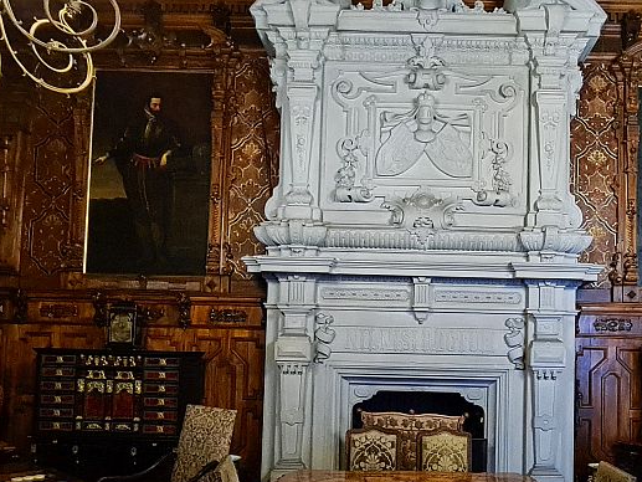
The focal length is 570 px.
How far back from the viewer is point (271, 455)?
16.7ft

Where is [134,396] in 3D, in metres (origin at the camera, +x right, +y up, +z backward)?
(-1.72, -1.50, -5.56)

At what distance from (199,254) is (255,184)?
930mm

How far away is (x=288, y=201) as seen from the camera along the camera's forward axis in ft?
18.0

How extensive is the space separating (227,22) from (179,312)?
3.01m

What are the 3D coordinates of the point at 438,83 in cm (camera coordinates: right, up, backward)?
(117, 148, -568)

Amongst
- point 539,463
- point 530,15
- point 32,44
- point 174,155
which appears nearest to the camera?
point 32,44

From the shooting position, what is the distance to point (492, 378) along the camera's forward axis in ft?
16.3

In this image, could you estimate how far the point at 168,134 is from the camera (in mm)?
6574

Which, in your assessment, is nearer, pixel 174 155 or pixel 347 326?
pixel 347 326

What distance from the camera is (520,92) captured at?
18.2 ft

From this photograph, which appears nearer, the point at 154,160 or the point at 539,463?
the point at 539,463

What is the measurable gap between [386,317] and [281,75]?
254cm

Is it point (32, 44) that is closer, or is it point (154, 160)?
point (32, 44)

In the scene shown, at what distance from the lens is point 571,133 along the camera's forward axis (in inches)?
234

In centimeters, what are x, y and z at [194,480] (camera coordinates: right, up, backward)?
(-83, -159, -376)

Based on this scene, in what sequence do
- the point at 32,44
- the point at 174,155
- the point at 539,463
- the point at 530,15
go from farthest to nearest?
the point at 174,155
the point at 530,15
the point at 539,463
the point at 32,44

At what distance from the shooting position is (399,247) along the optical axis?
524 cm

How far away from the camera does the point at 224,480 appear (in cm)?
307

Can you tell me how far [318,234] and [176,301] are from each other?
1833 mm

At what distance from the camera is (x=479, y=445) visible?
4586mm

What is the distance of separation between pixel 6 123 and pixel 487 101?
497 cm

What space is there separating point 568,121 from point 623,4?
1567mm
